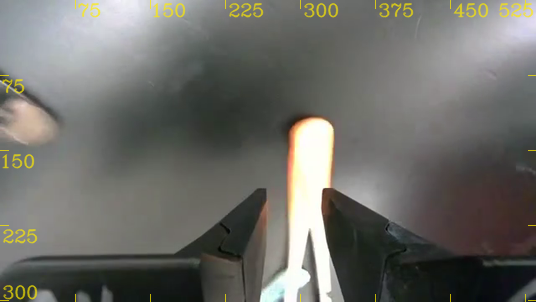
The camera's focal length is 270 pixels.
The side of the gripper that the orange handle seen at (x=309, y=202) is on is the right.
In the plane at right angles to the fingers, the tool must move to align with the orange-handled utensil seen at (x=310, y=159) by 0.010 m to the right and 0.005 m up.
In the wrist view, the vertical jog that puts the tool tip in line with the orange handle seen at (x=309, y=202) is 0.020 m down.
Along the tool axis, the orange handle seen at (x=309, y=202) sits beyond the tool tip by 0.034 m.
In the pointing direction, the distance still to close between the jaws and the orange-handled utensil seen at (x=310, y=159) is 0.032 m.
